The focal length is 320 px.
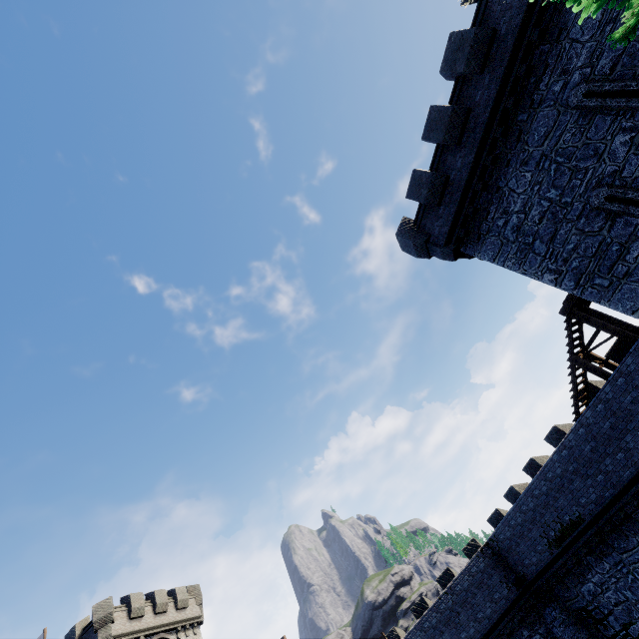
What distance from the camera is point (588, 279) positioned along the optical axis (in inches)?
446

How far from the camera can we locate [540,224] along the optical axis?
12242mm

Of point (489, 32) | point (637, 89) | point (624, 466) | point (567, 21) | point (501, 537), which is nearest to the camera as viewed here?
point (637, 89)

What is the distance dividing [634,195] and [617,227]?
1.00 m

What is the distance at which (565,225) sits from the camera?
11.6 meters

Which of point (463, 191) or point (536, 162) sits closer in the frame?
point (536, 162)

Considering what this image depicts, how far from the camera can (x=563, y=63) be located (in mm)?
10945

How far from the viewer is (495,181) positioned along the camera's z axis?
1331cm

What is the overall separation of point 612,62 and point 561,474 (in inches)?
670

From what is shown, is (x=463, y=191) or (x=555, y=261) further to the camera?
(x=463, y=191)

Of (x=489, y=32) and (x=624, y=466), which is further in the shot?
(x=624, y=466)

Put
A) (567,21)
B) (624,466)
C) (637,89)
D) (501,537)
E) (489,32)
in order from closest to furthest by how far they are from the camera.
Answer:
(637,89), (567,21), (489,32), (624,466), (501,537)

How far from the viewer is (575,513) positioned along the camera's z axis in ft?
51.2

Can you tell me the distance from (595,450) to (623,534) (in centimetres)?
395

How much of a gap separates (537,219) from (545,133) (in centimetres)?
301

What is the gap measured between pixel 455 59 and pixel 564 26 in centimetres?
353

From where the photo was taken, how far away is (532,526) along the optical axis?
17422 mm

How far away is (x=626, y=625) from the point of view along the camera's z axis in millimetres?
15039

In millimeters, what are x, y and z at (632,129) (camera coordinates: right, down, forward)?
(9659, -5869, 9859)

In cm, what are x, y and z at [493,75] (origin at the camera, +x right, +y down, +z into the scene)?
(671, -941, 1231)

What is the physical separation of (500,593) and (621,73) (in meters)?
25.1

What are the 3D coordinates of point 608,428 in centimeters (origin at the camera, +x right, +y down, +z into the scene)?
(1269, 480, 1402)

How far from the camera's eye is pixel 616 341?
16.6 metres
